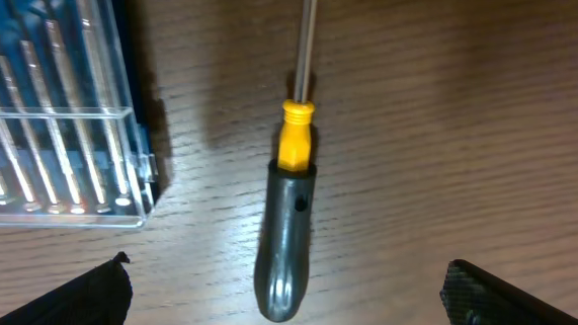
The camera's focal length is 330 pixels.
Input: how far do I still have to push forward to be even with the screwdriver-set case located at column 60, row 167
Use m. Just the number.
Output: 0.039
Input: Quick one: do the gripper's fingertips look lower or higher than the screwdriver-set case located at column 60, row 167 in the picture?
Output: lower
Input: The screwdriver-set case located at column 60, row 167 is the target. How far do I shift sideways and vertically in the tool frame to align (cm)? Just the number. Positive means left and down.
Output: +8.4, -2.0
